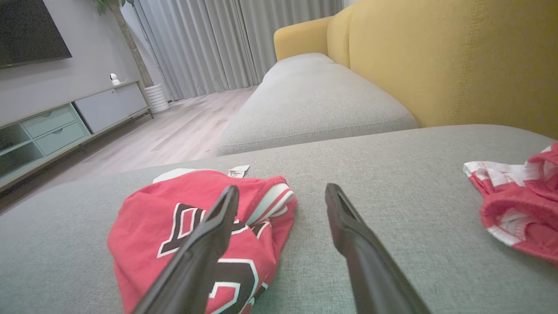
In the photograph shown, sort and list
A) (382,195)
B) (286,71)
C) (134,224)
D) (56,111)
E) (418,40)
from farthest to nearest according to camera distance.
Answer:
1. (56,111)
2. (286,71)
3. (418,40)
4. (382,195)
5. (134,224)

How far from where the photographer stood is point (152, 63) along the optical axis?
352.0 cm

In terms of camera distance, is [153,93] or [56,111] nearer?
[56,111]

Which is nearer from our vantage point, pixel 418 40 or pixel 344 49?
pixel 418 40

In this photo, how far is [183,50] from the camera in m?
3.458

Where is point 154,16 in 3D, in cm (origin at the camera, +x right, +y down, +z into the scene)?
(-183.1, -207.0, 327.3)

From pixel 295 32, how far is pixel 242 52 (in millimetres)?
1158

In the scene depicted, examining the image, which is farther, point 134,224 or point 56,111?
point 56,111

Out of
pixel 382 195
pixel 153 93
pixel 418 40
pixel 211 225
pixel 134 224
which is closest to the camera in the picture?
pixel 211 225

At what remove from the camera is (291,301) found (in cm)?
15.2

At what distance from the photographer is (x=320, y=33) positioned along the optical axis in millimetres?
2449

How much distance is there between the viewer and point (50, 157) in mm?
1615

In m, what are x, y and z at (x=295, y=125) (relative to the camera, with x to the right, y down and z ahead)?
(0.043, -0.085, 0.587)

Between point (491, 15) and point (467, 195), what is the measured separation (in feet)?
1.331

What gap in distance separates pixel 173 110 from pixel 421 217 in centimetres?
335.8

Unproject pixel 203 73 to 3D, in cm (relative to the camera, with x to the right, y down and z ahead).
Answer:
(-121.2, -133.5, 358.4)

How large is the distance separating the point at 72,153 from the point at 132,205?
2.709 meters

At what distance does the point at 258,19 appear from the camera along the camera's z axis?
315.2 centimetres

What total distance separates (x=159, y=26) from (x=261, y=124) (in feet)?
12.195

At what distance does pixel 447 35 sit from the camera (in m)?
0.464

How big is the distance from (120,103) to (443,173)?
9.561 ft

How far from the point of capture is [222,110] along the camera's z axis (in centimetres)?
244.3

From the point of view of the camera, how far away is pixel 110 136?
247.1 centimetres
